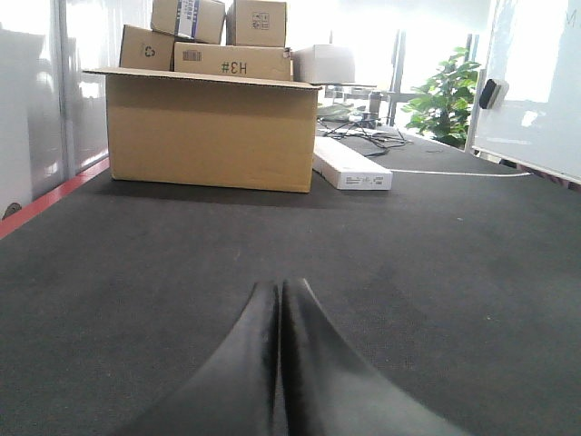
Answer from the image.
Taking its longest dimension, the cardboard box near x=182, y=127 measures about 0.435 m.
